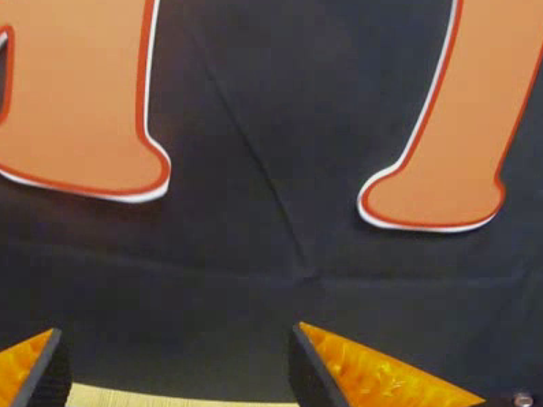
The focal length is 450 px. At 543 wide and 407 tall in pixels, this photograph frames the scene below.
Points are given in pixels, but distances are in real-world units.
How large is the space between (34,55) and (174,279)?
0.332 feet

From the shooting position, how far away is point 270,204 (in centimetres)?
14.3

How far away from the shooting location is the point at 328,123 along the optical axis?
0.424 feet

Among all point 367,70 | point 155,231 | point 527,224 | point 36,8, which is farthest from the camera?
point 527,224

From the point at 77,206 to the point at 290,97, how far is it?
3.07 inches

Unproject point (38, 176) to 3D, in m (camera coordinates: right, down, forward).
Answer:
(-0.072, -0.008, 0.123)

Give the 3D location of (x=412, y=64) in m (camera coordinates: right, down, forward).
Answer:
(0.044, -0.045, 0.122)

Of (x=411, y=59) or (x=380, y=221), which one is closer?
(x=411, y=59)

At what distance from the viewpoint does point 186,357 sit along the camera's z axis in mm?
194

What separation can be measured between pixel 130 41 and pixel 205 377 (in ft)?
0.602

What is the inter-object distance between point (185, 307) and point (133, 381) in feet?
0.259

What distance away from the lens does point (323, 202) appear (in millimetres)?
146

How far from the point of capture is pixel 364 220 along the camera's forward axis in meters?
0.153

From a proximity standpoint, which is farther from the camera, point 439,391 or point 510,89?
point 510,89

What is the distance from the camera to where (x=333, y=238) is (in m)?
0.156

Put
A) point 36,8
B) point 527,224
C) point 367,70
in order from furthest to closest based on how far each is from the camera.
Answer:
point 527,224 → point 367,70 → point 36,8

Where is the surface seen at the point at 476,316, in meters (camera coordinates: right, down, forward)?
(0.109, 0.067, 0.205)

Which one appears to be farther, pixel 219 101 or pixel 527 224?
pixel 527 224

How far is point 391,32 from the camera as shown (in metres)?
0.116

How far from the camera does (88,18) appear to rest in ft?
0.323

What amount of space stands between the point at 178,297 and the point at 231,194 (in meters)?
0.057

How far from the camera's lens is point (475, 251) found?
0.573 feet

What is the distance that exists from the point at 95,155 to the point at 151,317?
0.284ft
